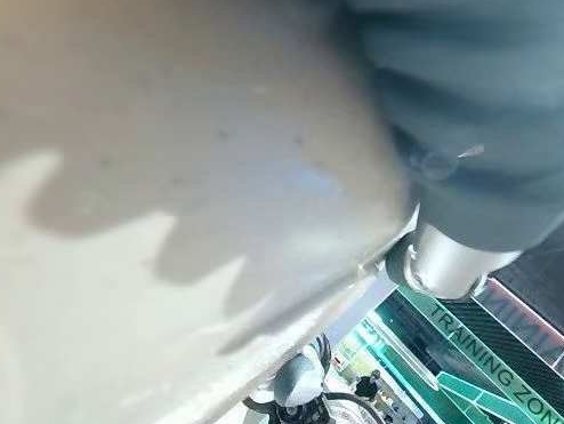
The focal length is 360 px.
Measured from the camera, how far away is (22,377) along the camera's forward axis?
0.204 ft

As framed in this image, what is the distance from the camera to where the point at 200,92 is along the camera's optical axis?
2.68 inches

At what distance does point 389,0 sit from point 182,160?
0.052m

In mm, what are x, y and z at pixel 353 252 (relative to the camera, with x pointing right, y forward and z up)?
(23, 113, -13)

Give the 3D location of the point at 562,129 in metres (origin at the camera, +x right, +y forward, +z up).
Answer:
(0.064, 0.080, 0.019)

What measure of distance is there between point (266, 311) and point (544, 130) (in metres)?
0.081

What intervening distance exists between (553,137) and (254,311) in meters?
0.084

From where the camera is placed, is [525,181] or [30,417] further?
[525,181]

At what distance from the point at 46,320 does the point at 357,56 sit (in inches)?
3.41

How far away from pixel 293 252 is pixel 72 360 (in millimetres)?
54

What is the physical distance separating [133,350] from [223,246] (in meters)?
0.028

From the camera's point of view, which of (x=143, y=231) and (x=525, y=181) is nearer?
(x=143, y=231)

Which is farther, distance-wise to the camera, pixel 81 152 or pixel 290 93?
pixel 290 93

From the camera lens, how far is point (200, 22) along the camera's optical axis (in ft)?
0.218

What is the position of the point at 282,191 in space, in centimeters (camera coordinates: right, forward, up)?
(0.0, 8.5, 0.5)

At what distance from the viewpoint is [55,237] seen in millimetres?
58

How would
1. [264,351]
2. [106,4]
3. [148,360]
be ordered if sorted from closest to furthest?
[106,4], [148,360], [264,351]

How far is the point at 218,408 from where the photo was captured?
0.123 metres

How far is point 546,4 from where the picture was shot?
6.4cm

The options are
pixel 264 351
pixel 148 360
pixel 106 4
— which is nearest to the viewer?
pixel 106 4

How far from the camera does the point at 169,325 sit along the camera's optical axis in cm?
7.8

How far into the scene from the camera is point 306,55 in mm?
83

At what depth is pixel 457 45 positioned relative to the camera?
7.3cm
